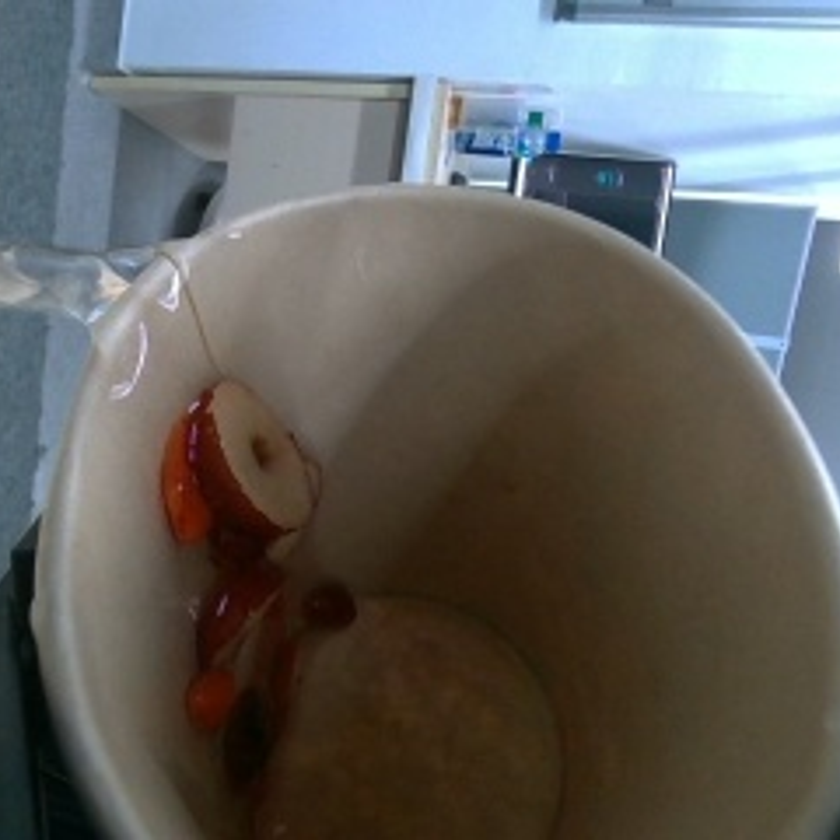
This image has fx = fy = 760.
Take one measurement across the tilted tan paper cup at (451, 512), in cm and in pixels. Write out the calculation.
Physical size ≈ 7.4 cm
Edge pixels: (47, 512), (838, 512)
Apparent size = 838 − 47 = 791 px
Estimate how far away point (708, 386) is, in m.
0.08
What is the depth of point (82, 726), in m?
0.06
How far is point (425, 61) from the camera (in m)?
1.36
